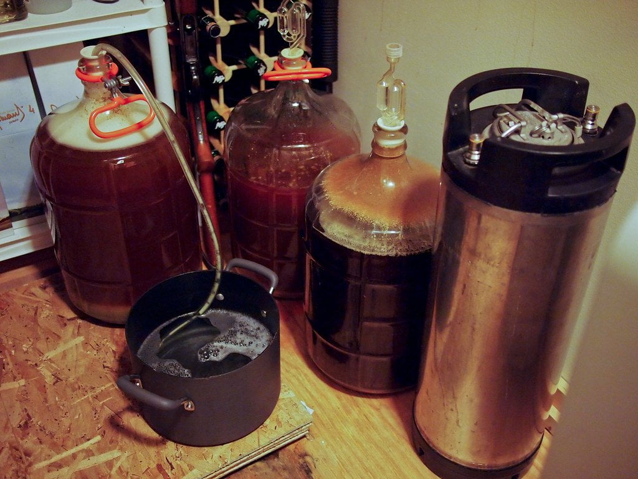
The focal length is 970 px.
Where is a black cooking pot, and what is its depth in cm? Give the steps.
Position in the image: (210, 393)
Opposite edges: (195, 445), (231, 260)
Size in the image = √((231 - 195)² + (445 - 260)²) = 188 px
Real size ≈ 28.2 cm
Distance from the camera = focal length · real size / size in the image = 970 · 28.2 / 188 = 145.5 cm
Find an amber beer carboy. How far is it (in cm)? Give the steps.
Position in the image: (114, 194)
Opposite edges: (90, 47), (124, 320)
Size in the image = √((124 - 90)² + (320 - 47)²) = 275 px
Real size ≈ 45.1 cm
Distance from the camera = focal length · real size / size in the image = 970 · 45.1 / 275 = 159.1 cm
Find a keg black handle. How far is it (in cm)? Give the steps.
Position in the image: (507, 79)
Opposite edges: (447, 111), (587, 80)
Size in the image = √((587 - 447)² + (111 - 80)²) = 143 px
Real size ≈ 19.2 cm
Distance from the camera = focal length · real size / size in the image = 970 · 19.2 / 143 = 130.2 cm
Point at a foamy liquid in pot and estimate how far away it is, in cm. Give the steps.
Position in the image: (216, 350)
Opposite edges: (141, 360), (271, 334)
Size in the image = √((271 - 141)² + (360 - 334)²) = 133 px
Real size ≈ 21.1 cm
Distance from the camera = focal length · real size / size in the image = 970 · 21.1 / 133 = 153.9 cm
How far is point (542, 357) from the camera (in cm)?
131.3
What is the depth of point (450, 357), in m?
1.348
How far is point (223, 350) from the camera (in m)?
1.541
